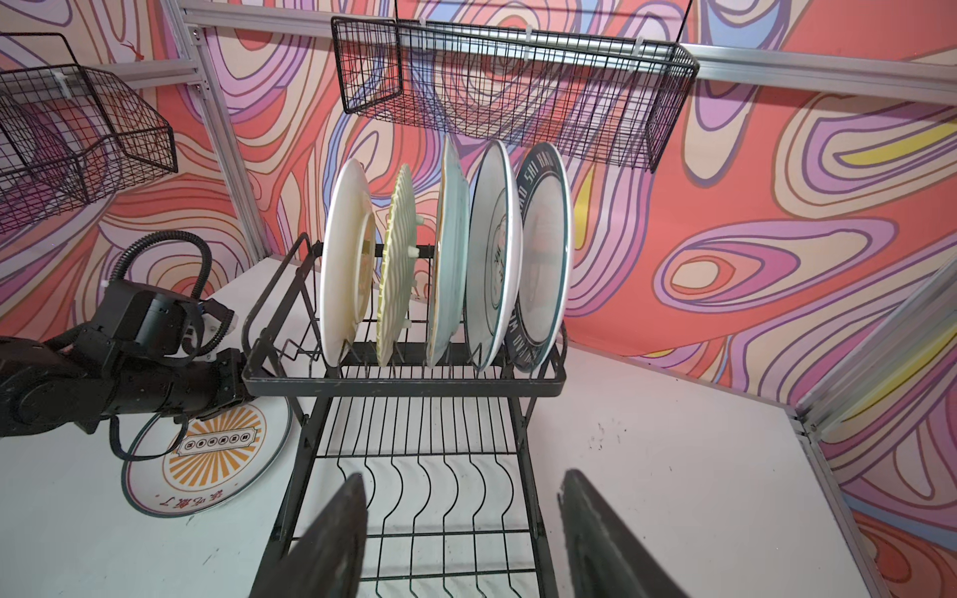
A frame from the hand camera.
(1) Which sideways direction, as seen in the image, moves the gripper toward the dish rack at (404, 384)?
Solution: left
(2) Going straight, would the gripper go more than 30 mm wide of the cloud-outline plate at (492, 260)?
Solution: yes
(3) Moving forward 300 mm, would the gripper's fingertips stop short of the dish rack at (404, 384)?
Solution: no
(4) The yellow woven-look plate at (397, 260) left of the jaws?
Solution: yes
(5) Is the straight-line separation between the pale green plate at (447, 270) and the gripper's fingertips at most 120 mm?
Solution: no
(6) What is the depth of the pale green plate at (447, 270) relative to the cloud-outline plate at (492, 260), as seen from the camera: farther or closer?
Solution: closer
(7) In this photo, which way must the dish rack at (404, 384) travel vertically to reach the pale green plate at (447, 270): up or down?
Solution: up
